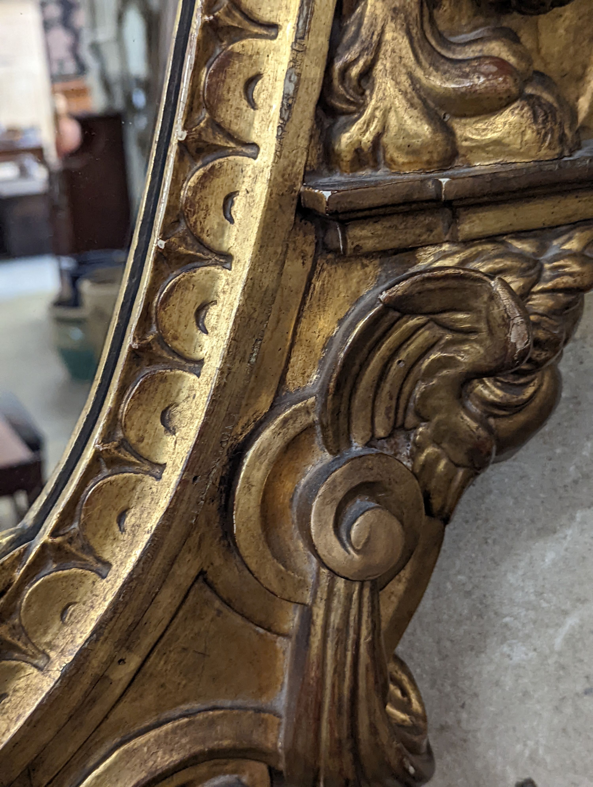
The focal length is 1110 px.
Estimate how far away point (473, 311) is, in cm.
36.8
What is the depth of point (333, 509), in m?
0.371
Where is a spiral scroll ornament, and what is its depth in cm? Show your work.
Pixel: (367, 518)
Opposite edges: (351, 579), (384, 453)
Size in pixels = sqrt((384 - 351)^2 + (579 - 453)^2) = 130 px
Physical size: about 4.4 cm
Distance = focal length * physical size / size in pixels = 1110 * 4.4 / 130 = 37.6 cm
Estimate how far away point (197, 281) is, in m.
0.360
